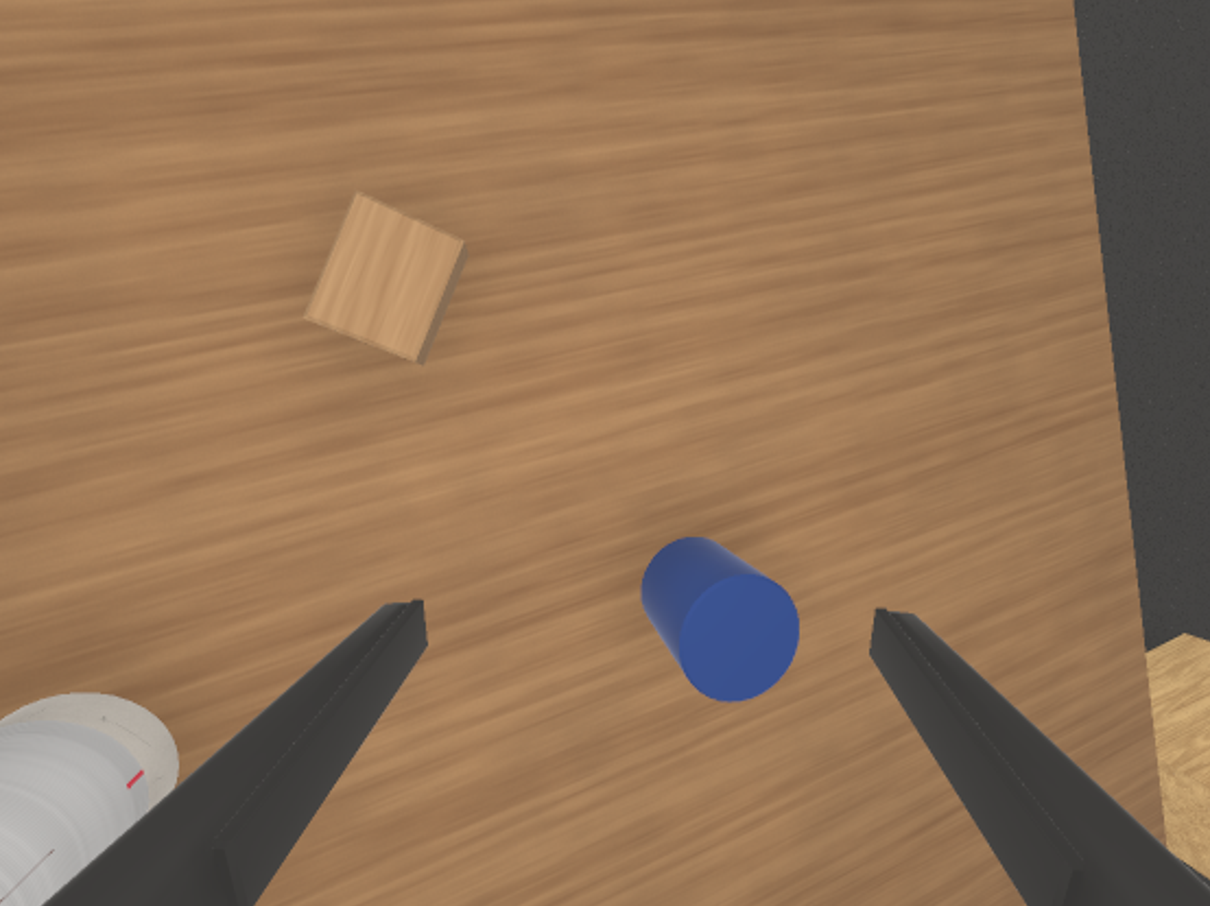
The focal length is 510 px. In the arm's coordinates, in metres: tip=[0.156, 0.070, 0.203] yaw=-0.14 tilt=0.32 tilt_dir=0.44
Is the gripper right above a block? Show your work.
Block: at (387, 278)
Where the gripper would land: (568, 498)
Error right in the picture ≈ -0.058 m
Error up in the picture ≈ 0.075 m
Picture right, in the arm's axes = (cos(yaw), sin(yaw)) = (cos(-0.14), sin(-0.14)) = (0.990, -0.140)
Picture up, in the arm's axes = (-sin(yaw), cos(yaw)) = (0.140, 0.990)
Move = error right × picture right + error up × picture up = -0.058 × (0.990, -0.140) + 0.075 × (0.140, 0.990) = (-0.047, 0.082) m
Goal = tip + move = (0.156, 0.070) + (-0.047, 0.082) = (0.109, 0.152) m
Length of the move = √((-0.047)² + 0.082²) = 0.095 m
Lined up (within 0.02 m)? 0.095 ≥ 0.02, so no
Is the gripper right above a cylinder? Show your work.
Cylinder: at (719, 618)
Where the gripper would land: (568, 498)
Error right in the picture ≈ 0.043 m
Error up in the picture ≈ -0.031 m
Picture right, in the arm's axes = (cos(yaw), sin(yaw)) = (cos(-0.14), sin(-0.14)) = (0.990, -0.140)
Picture up, in the arm's axes = (-sin(yaw), cos(yaw)) = (0.140, 0.990)
Move = error right × picture right + error up × picture up = 0.043 × (0.990, -0.140) + (-0.031) × (0.140, 0.990) = (0.038, -0.037) m
Goal = tip + move = (0.156, 0.070) + (0.038, -0.037) = (0.194, 0.033) m
Length of the move = √(0.038² + (-0.037)²) = 0.053 m
Lined up (within 0.02 m)? 0.053 ≥ 0.02, so no
